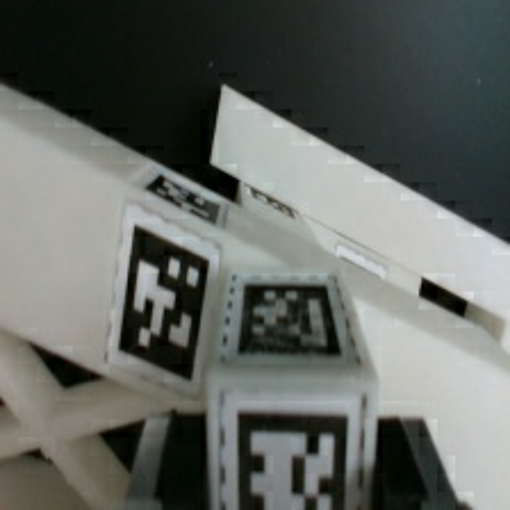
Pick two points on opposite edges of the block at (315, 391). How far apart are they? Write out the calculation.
Real size ≈ 3.2 cm
Edges: (208, 391), (376, 391)
Apparent size = 376 − 208 = 168 px
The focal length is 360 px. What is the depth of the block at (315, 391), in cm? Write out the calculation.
Distance from the camera = focal length × real size / apparent size = 360 × 3.2 / 168 = 6.9 cm
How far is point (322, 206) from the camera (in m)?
0.164
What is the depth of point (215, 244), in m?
0.106
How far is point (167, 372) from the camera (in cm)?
11.1
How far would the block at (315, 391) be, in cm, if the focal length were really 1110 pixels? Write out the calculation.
Distance from the camera = focal length × real size / apparent size = 1110 × 3.2 / 168 = 21.1 cm
